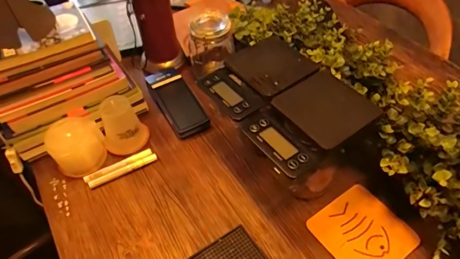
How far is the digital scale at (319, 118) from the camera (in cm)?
55.2
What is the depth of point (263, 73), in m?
0.609
